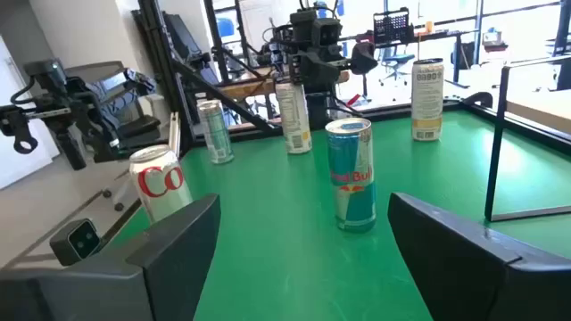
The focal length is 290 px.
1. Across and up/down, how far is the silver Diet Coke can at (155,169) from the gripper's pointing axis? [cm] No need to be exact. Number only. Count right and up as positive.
-18, -9
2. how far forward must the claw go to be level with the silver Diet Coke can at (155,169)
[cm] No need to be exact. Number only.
25
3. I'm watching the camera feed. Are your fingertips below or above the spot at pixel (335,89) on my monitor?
below
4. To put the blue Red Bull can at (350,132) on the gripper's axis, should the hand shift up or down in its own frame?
down
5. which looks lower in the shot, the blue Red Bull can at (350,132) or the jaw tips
the jaw tips
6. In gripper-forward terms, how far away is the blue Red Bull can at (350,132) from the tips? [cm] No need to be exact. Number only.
21
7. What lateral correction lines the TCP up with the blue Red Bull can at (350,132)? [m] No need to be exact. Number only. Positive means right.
0.06
